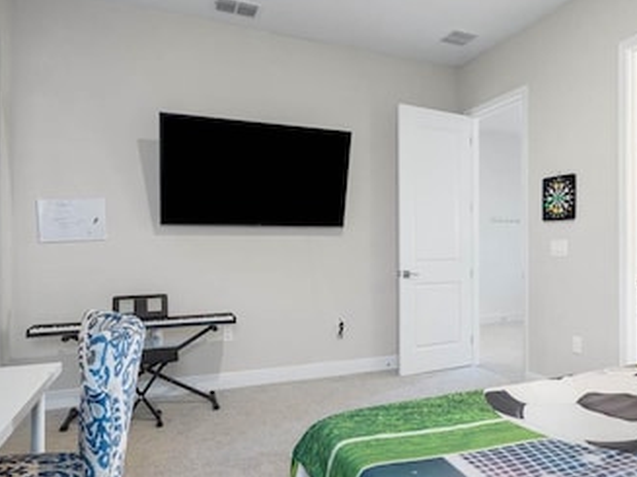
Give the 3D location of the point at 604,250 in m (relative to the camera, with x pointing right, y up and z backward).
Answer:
(1.90, -0.08, -3.02)

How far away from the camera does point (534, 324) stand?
371 centimetres

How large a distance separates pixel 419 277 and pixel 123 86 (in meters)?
2.71

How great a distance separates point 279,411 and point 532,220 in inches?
93.4

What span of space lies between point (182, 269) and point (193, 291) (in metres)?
0.18

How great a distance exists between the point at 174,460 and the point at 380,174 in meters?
2.77

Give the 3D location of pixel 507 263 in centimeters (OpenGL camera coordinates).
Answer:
(292, -39, -725)

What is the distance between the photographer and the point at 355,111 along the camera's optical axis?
4486 mm

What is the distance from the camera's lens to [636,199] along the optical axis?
2.87 meters

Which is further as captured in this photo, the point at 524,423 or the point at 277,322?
the point at 277,322

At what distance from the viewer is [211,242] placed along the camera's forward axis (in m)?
4.16

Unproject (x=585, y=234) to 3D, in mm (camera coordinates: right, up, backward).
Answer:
(1864, 26, -3199)

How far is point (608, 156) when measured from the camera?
2.99 metres

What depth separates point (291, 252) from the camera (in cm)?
433

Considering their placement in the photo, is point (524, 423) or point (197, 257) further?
point (197, 257)

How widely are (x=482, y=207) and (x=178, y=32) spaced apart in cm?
459

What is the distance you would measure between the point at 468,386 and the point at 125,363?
119 inches

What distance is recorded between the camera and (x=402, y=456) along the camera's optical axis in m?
1.09

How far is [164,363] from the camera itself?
11.4ft

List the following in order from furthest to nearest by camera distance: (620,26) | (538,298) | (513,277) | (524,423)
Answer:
(513,277) → (538,298) → (620,26) → (524,423)

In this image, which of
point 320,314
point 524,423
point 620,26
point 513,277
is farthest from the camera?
point 513,277

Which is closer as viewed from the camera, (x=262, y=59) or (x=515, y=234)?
(x=262, y=59)

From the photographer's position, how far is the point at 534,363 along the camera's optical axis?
371 centimetres
